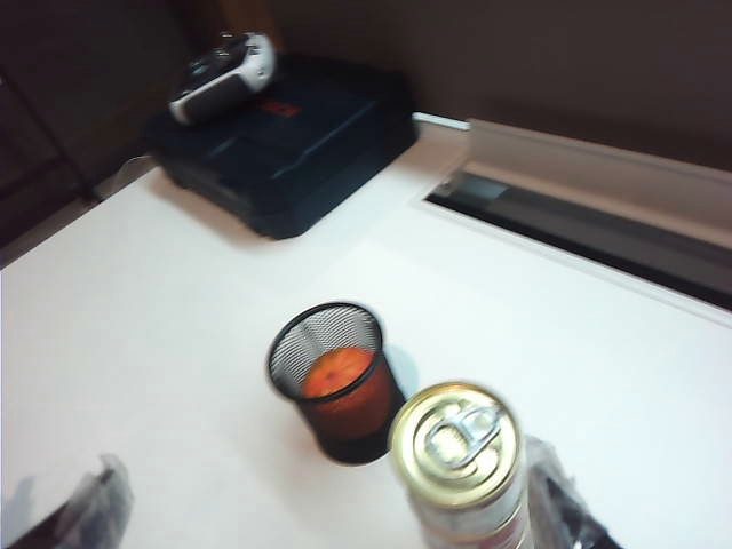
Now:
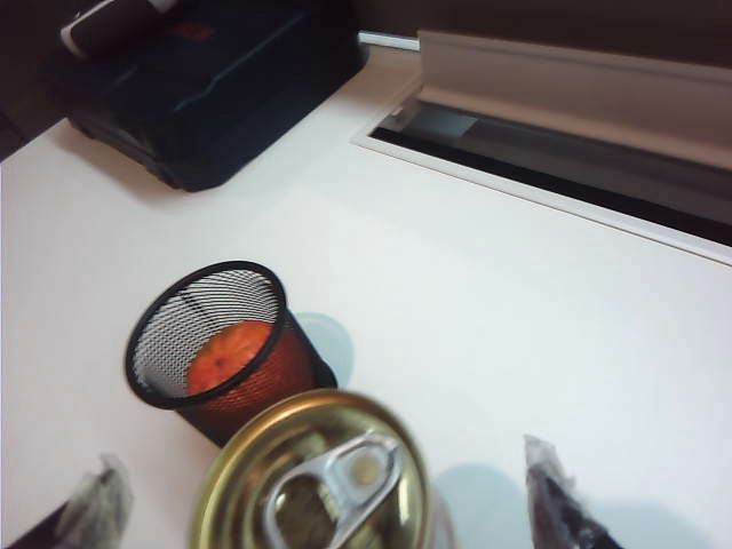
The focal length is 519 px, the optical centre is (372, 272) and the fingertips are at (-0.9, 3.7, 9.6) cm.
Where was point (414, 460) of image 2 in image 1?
[510, 418]
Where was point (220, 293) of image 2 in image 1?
[330, 325]
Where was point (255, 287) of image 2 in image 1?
[357, 322]
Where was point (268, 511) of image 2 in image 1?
[429, 441]
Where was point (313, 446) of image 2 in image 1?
[452, 410]
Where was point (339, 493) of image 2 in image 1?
[469, 432]
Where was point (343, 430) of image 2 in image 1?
[468, 402]
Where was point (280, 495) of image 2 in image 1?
[435, 433]
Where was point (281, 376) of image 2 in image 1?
[376, 389]
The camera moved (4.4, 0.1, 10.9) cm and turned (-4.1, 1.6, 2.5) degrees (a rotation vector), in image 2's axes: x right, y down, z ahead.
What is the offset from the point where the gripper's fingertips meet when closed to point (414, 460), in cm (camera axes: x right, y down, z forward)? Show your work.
Same point in image 1: (510, 418)
Lens distortion: small
With the camera's turn undone = (510, 418) rotated by (4.1, -1.6, -2.5) degrees = (498, 372)
Parallax in y = 372 - 460 = -88 px
Pixels from centre = 372 - 272 = 100 px
Depth = (focal length * move down - pixels from centre * move ahead) / parallax = (519 * 0.1 - 100 * 10.9) / (-88) = (51.9 - 1090) / (-88) = -1038.1 / (-88) = 11.8 cm
Right of the camera = (x - centre x) * depth / focal length = (414 - 372) * 11.8 / 519 = 1.0 cm
Down from the camera = (y - centre y) * depth / focal length = (460 - 272) * 11.8 / 519 = 4.3 cm
From the fingertips = (right, down, depth) - fingertips = (1.0, 4.3, 11.8) - (-0.9, 3.7, 9.6) = (1.9, 0.6, 2.2) cm
Would closing now pinch that exact spot? no
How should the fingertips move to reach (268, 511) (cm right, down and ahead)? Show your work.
Same point in image 1: (429, 441)
Lens distortion: small
With the camera's turn undone = (429, 441) rotated by (4.1, -1.6, -2.5) degrees = (420, 398)
Parallax in x = 420 - 268 = 152 px
Pixels from centre = 420 - 372 = 48 px
Depth = (focal length * move right - pixels from centre * move ahead) / parallax = (519 * 4.4 - 48 * 10.9) / 152 = (2283.6 - 523.2) / 152 = 1760.4 / 152 = 11.6 cm
Right of the camera = (x - centre x) * depth / focal length = (268 - 372) * 11.6 / 519 = -2.3 cm
Down from the camera = (y - centre y) * depth / focal length = (511 - 272) * 11.6 / 519 = 5.3 cm
From the fingertips = (right, down, depth) - fingertips = (-2.3, 5.3, 11.6) - (-0.9, 3.7, 9.6) = (-1.4, 1.6, 2.0) cm
Would closing now pinch that exact spot? no
